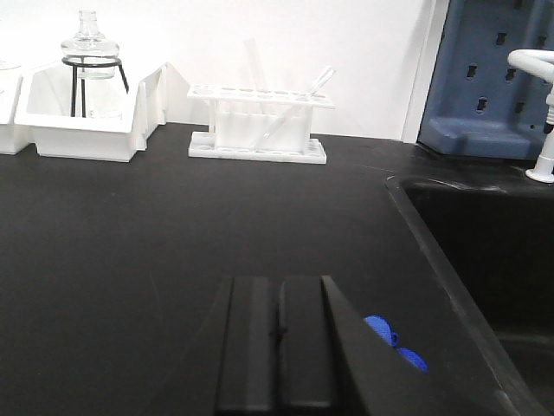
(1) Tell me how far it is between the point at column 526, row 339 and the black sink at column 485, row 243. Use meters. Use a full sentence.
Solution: The actual distance between the point at column 526, row 339 and the black sink at column 485, row 243 is close to 0.215 meters.
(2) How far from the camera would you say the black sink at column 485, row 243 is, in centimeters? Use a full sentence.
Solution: The estimated depth of the black sink at column 485, row 243 from the camera is 68.4 centimeters.
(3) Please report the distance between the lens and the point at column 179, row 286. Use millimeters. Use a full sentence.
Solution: The point at column 179, row 286 is at a depth of 385 millimeters.
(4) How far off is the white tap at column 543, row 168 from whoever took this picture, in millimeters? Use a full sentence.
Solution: The z-distance from the camera to the white tap at column 543, row 168 is 704 millimeters.
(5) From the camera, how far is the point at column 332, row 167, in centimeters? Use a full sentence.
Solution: Measured from the camera, the point at column 332, row 167 is 67.7 centimeters away.
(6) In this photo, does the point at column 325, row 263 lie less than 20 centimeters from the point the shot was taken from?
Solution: No
